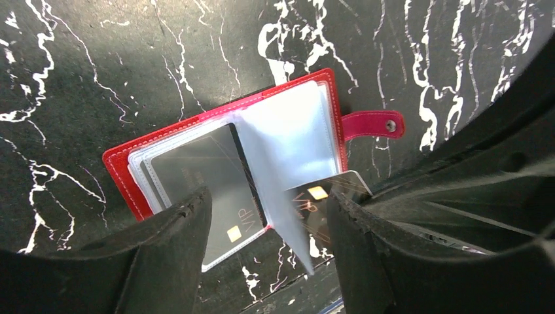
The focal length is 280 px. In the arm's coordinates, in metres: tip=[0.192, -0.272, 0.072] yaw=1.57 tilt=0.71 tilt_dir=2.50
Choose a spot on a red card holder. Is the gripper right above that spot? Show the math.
Red card holder: at (363, 123)
Where the gripper would land: (238, 168)
Gap right in the image ≈ 0.109 m
Gap up in the image ≈ 0.020 m
Image right, in the arm's axes = (cos(yaw), sin(yaw)) = (cos(1.57), sin(1.57)) = (0.001, 1.000)
Image up, in the arm's axes = (-sin(yaw), cos(yaw)) = (-1.000, 0.001)
Move = gap right × image right + gap up × image up = 0.109 × (0.001, 1.000) + 0.020 × (-1.000, 0.001) = (-0.020, 0.109) m
Goal = tip + move = (0.192, -0.272) + (-0.020, 0.109) = (0.172, -0.163) m
Distance to move = √((-0.020)² + 0.109²) = 0.111 m
Lined up (within 0.02 m)? 0.111 ≥ 0.02, so no
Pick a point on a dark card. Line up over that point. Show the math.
Dark card: at (205, 163)
Where the gripper would land: (238, 168)
Gap right in the image ≈ -0.022 m
Gap up in the image ≈ 0.008 m
Image right, in the arm's axes = (cos(yaw), sin(yaw)) = (cos(1.57), sin(1.57)) = (0.001, 1.000)
Image up, in the arm's axes = (-sin(yaw), cos(yaw)) = (-1.000, 0.001)
Move = gap right × image right + gap up × image up = -0.022 × (0.001, 1.000) + 0.008 × (-1.000, 0.001) = (-0.008, -0.022) m
Goal = tip + move = (0.192, -0.272) + (-0.008, -0.022) = (0.184, -0.294) m
Distance to move = √((-0.008)² + (-0.022)²) = 0.023 m
Already lined up (within 0.02 m)? 0.023 ≥ 0.02, so no
